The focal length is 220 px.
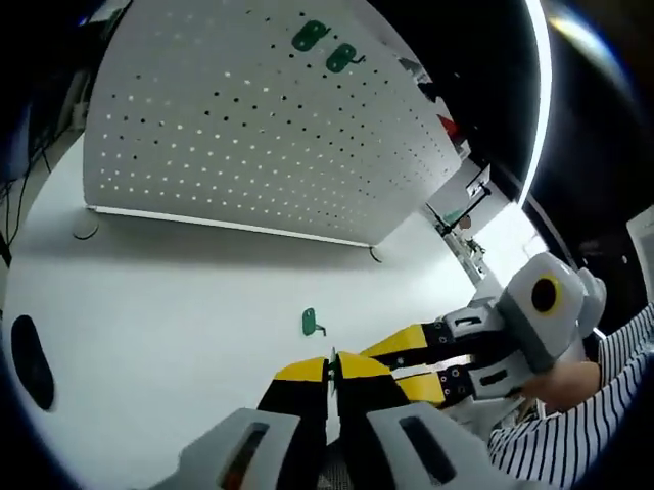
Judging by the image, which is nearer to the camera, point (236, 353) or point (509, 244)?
point (236, 353)

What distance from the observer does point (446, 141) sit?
0.371 metres

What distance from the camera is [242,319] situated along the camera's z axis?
265 millimetres

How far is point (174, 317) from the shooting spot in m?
0.201

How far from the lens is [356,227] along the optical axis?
523mm

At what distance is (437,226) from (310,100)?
2206 millimetres

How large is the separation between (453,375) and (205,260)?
318 millimetres

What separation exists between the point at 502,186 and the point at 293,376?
240.79 inches

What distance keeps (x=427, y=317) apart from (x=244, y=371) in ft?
1.860

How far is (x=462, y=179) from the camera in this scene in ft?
14.334

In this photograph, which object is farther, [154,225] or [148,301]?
[154,225]

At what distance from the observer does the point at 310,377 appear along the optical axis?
8.3 centimetres

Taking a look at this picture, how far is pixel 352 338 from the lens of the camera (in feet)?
1.201

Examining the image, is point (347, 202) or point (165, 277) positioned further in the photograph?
point (347, 202)

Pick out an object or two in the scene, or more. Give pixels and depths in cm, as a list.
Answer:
- upright pegboard (236, 132): 21.9 cm
- loose green hook (312, 325): 30.9 cm

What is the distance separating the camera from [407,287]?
25.40 inches

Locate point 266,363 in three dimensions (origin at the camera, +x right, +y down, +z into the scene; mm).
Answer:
(-79, 140, 243)

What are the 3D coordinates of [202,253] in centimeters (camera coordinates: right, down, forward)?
(-18.6, -0.1, 28.3)
